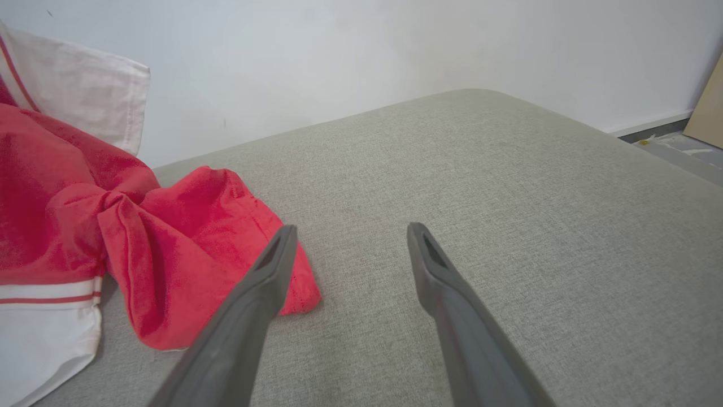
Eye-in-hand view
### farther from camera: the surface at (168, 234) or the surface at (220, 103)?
The surface at (220, 103).

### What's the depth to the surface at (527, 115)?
Approx. 34.3cm.

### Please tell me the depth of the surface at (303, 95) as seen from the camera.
Approx. 57.1cm.

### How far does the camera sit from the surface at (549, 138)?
Approx. 28.4cm.

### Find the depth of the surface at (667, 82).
Approx. 69.8cm.

